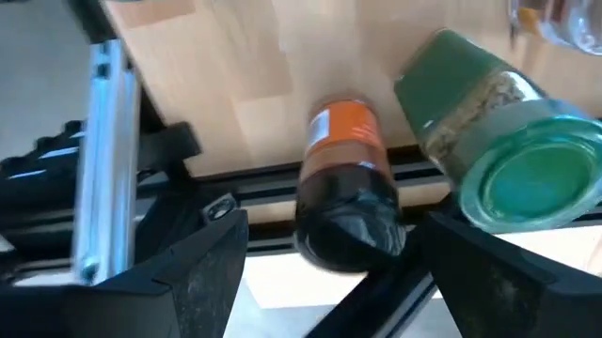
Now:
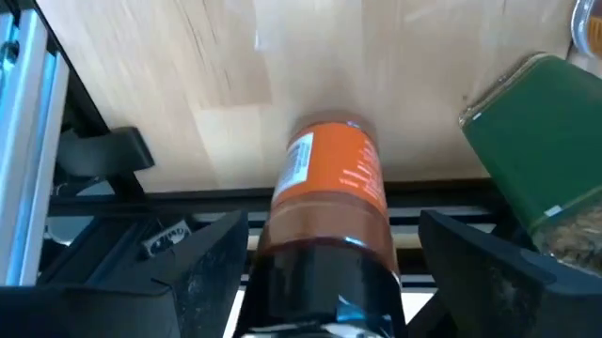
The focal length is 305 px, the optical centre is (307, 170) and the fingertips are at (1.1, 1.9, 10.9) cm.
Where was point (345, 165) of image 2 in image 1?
[354, 125]
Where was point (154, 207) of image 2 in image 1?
[203, 186]
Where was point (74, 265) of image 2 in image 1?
[148, 234]
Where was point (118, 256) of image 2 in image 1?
[181, 225]
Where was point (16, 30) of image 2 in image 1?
[105, 55]
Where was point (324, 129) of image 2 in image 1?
[336, 105]
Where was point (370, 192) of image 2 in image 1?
[372, 139]
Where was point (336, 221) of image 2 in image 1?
[349, 154]
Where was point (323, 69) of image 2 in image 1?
[329, 64]
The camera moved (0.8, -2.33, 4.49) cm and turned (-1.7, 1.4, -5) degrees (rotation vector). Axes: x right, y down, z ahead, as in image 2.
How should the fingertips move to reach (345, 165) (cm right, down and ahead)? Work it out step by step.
In image 1: (354, 125)
Lens distortion: small
With the camera's turn undone = (354, 125) rotated by (1.7, -1.4, 5) degrees = (351, 120)
Parallax in y = 120 − 165 = -45 px
Pixels from centre = 120 − 170 = -50 px
Depth = (focal length × move down − pixels from centre × move ahead) / parallax = (305 × (-2.33) − (-50) × 4.49) / (-45) = (-710.65 − (-224.5)) / (-45) = -486.15 / (-45) = 10.8 cm
Right of the camera = (x − centre x) × depth / focal length = (345 − 307) × 10.8 / 305 = 1.3 cm
Down from the camera = (y − centre y) × depth / focal length = (165 − 170) × 10.8 / 305 = -0.2 cm
Offset = (right, down, depth) − fingertips = (1.3, -0.2, 10.8) − (1.1, 1.9, 10.9) = (0.2, -2.1, -0.1) cm
Is that point where the fingertips would close? no
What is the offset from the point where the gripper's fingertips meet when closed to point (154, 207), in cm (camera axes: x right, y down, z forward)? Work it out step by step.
In image 1: (203, 186)
Lens distortion: small
With the camera's turn undone = (203, 186) rotated by (1.7, -1.4, 5) degrees = (194, 168)
Parallax in x = 194 − 154 = 40 px
Pixels from centre = 194 − 307 = -113 px
Depth = (focal length × move right − pixels from centre × move ahead) / parallax = (305 × 0.8 − (-113) × 4.49) / 40 = (244 − (-507.37)) / 40 = 751.37 / 40 = 18.8 cm
Right of the camera = (x − centre x) × depth / focal length = (154 − 307) × 18.8 / 305 = -9.4 cm
Down from the camera = (y − centre y) × depth / focal length = (207 − 170) × 18.8 / 305 = 2.3 cm
Offset = (right, down, depth) − fingertips = (-9.4, 2.3, 18.8) − (1.1, 1.9, 10.9) = (-10.5, 0.4, 7.9) cm
Is that point where the fingertips would close? no
